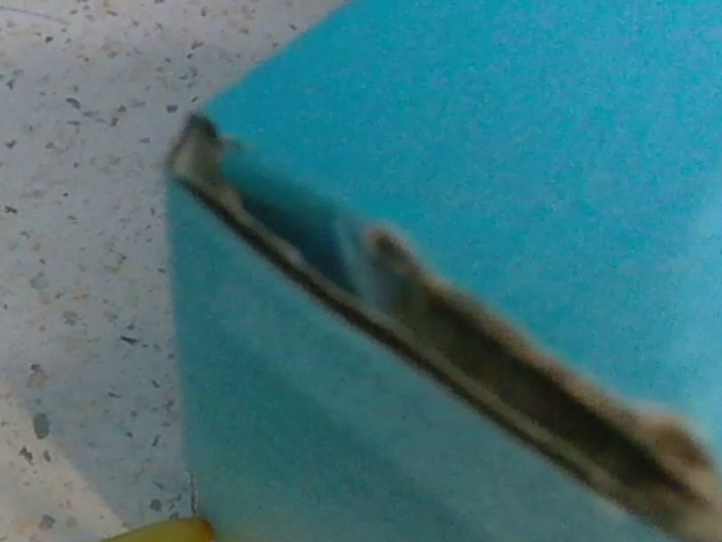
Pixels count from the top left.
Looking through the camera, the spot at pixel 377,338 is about 4.3 centimetres away.
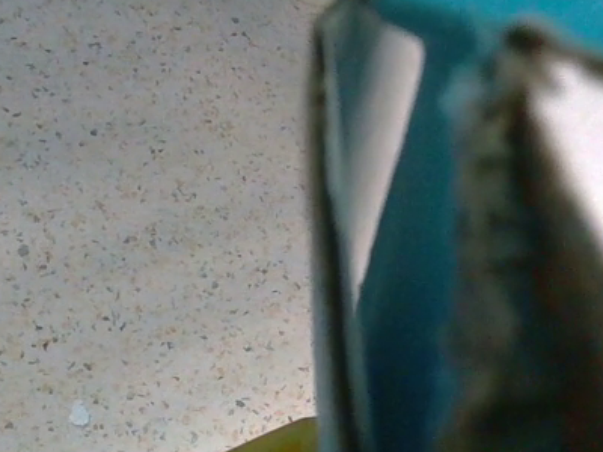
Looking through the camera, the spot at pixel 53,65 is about 27.1 centimetres away.
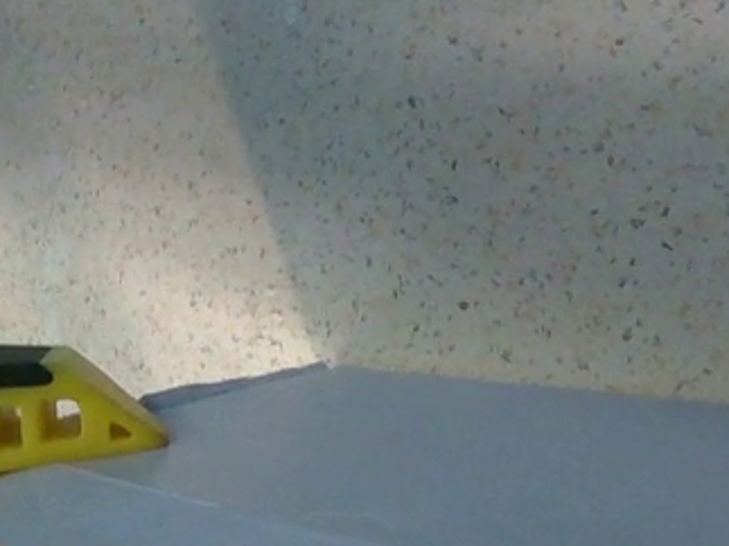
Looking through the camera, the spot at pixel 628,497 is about 17.6 centimetres away.
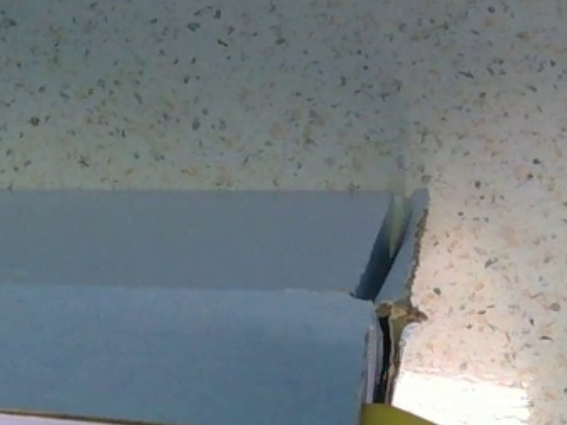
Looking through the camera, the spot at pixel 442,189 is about 22.4 centimetres away.
